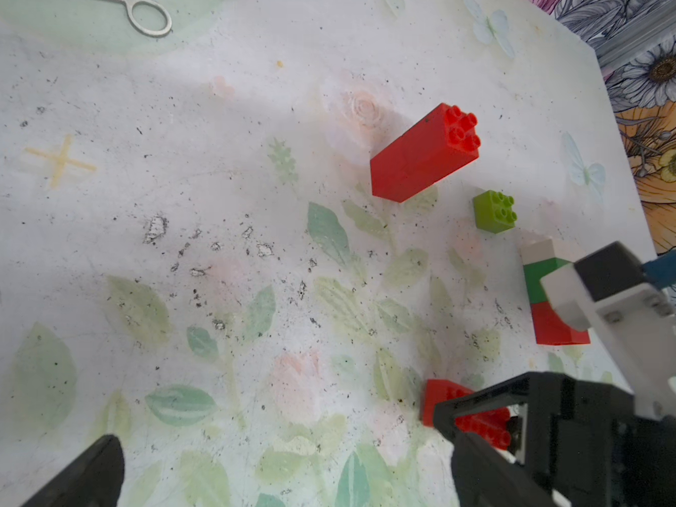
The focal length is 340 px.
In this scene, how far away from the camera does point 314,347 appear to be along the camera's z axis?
229 millimetres

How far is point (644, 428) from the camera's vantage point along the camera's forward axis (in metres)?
0.179

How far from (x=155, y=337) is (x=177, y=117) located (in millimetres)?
135

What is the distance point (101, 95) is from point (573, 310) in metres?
0.314

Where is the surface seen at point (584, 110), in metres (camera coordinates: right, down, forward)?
(0.390, -0.215, 0.616)

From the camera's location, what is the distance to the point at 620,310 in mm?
213

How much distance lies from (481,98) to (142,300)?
43.5 centimetres

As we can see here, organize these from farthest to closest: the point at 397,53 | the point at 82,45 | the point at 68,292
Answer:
1. the point at 397,53
2. the point at 82,45
3. the point at 68,292

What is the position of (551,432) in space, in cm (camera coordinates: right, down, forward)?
(10.2, 8.2, 18.0)

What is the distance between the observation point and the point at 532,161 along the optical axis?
47.0 cm

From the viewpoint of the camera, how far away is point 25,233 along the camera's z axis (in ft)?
0.501

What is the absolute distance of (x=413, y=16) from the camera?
1.349 ft

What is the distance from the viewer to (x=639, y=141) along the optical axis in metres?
0.730

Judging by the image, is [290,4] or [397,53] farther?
[397,53]

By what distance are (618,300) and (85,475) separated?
0.825ft

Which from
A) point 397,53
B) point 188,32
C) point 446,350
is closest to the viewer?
point 188,32

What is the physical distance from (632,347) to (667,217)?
0.631 metres

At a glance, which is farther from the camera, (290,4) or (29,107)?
(290,4)

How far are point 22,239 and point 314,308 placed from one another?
170 mm

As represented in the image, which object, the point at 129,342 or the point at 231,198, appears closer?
the point at 129,342

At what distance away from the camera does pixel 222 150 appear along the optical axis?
22.9 centimetres

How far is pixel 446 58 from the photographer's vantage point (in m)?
0.425

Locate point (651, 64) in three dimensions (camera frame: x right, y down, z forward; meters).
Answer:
(0.580, -0.330, 0.736)
